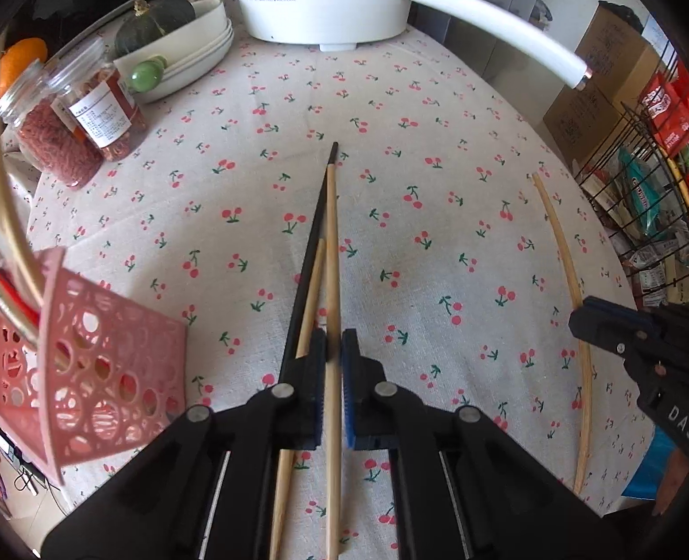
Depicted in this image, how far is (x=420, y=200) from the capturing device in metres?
0.171

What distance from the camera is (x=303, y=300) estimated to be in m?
0.148

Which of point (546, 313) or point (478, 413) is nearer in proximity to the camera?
point (478, 413)

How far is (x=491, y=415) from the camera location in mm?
131

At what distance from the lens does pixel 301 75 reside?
0.685ft

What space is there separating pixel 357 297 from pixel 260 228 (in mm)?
72

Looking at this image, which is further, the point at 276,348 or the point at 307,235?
the point at 307,235

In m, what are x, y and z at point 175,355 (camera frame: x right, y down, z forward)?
(-0.092, 0.043, 0.125)

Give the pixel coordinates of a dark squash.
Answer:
[153,21]

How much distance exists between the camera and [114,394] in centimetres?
7.2

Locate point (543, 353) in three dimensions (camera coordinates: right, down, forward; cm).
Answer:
(13.4, 5.0, 14.2)

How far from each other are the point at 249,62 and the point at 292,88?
85 mm

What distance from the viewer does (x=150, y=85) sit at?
0.448 feet

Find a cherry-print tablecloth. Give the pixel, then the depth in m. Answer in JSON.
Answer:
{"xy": [433, 221], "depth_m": 0.167}

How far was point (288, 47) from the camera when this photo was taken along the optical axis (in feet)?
0.742

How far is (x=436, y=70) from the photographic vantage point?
0.739 feet

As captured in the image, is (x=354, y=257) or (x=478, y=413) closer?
(x=478, y=413)

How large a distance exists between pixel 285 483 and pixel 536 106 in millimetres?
1275

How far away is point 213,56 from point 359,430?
1.078ft
